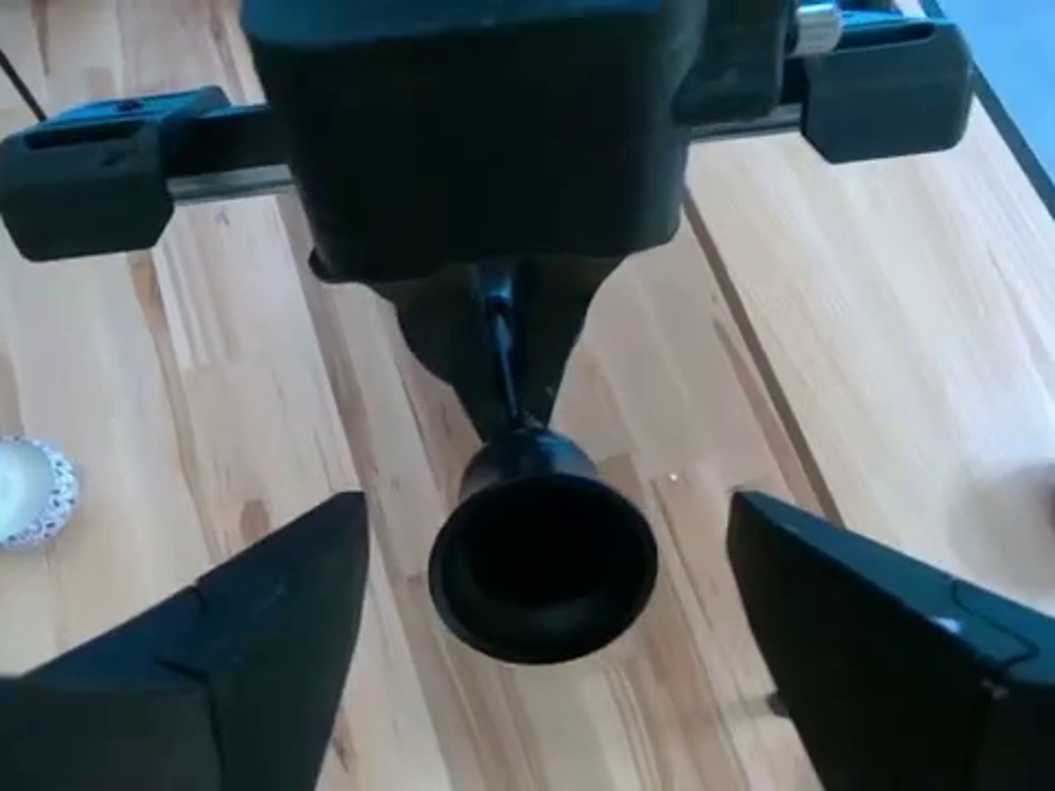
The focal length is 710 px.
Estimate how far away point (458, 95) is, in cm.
7.5
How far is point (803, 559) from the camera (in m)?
0.085
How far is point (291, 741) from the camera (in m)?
0.076
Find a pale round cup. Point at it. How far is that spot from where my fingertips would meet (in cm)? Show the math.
Where the fingertips would meet: pixel (564, 517), depth ≈ 10.9 cm
Pale round cup: pixel (9, 493), depth ≈ 38.9 cm
Ahead = object depth − fingertip depth = 38.9 − 10.9 = 28.0 cm
Right of the fingertips ≈ -27.8 cm
Down from the fingertips ≈ 3.5 cm
Distance = √(ahead² + right² + down²) = √(28.0² + (-27.8)² + 3.5²) = 39.6 cm
